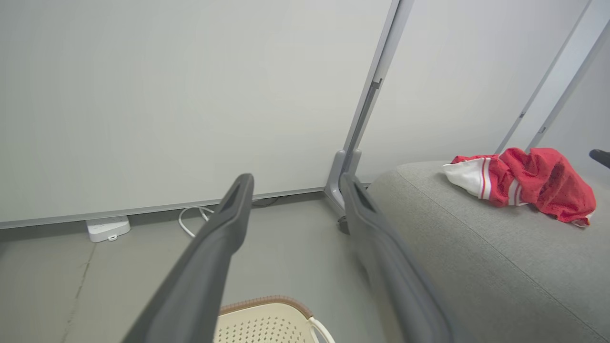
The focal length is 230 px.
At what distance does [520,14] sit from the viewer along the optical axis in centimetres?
84.0

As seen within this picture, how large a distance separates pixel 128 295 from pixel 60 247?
0.793 feet

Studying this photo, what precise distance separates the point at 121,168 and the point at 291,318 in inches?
20.24

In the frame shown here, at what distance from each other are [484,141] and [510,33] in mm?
576

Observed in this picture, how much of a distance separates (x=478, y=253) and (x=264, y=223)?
58.6 cm

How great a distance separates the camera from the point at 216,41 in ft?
1.642

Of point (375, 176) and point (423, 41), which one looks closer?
point (423, 41)

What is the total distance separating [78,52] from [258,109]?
1.212 ft

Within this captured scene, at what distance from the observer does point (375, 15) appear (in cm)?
63.1

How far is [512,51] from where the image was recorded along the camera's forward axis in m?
0.938

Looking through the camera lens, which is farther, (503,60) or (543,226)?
(503,60)

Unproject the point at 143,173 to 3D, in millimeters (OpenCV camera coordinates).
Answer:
(-407, 23, 580)

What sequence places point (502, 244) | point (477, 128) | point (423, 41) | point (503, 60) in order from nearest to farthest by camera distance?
point (502, 244)
point (423, 41)
point (503, 60)
point (477, 128)

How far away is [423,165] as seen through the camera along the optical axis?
60.9 centimetres

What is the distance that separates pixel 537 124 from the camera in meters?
1.206

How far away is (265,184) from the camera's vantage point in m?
0.773

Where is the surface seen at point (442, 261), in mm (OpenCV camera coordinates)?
(255, 180, 427)

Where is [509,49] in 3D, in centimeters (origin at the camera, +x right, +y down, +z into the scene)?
(84.3, -47.5, 92.4)

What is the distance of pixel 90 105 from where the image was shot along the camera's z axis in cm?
45.8

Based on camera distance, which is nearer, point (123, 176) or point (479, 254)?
point (479, 254)

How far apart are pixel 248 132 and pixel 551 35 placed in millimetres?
1415

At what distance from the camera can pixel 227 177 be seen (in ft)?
2.280

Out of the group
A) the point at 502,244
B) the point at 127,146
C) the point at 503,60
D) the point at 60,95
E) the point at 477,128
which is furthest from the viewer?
the point at 477,128
